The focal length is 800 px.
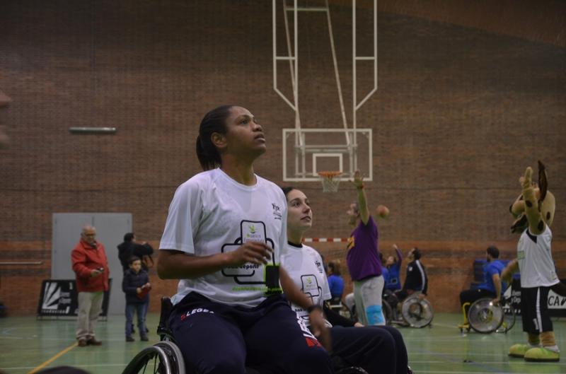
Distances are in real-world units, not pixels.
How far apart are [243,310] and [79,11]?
18884 mm

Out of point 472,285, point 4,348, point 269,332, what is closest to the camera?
point 269,332

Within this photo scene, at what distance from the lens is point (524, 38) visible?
2147 centimetres

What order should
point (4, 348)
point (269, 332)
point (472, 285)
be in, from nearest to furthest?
1. point (269, 332)
2. point (4, 348)
3. point (472, 285)

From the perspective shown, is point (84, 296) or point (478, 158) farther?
point (478, 158)

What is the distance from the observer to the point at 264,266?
3.65 meters

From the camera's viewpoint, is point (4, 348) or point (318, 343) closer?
point (318, 343)

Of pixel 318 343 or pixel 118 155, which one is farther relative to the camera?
pixel 118 155

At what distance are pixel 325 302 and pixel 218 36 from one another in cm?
1663

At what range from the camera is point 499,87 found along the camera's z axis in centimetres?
2145

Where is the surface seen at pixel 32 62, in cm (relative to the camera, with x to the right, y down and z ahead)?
(-657, -327, 2092)

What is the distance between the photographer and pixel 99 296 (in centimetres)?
1216

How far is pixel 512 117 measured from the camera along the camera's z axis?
70.2ft

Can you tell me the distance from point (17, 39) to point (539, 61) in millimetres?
13953

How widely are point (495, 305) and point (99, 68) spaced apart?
1213 centimetres

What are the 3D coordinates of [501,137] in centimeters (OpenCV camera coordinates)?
(588, -133, 2138)

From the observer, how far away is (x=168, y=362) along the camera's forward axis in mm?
3281

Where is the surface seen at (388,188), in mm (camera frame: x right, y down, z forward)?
(2801, 37, 21078)

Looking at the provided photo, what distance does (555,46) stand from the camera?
21531 mm

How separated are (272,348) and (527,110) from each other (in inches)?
761

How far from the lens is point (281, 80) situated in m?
20.9

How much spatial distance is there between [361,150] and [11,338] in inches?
323

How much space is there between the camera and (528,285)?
31.0 ft
